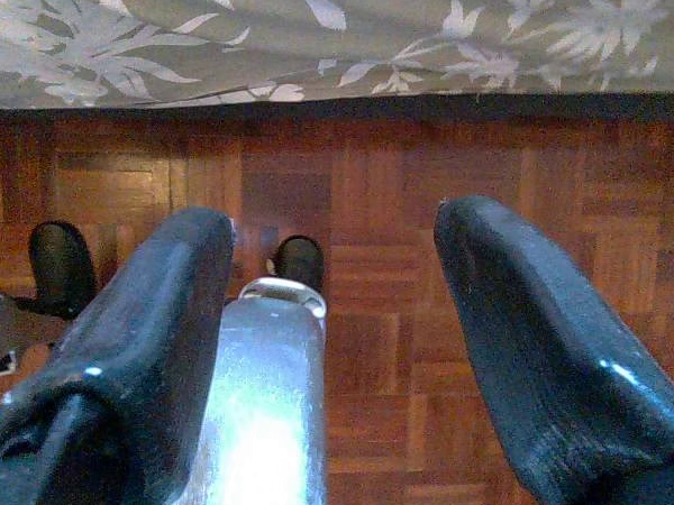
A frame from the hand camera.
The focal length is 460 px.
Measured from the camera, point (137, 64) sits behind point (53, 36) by 0.05 metres.
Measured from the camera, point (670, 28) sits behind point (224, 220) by 0.28 metres.
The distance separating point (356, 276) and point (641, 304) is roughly 0.46 metres.
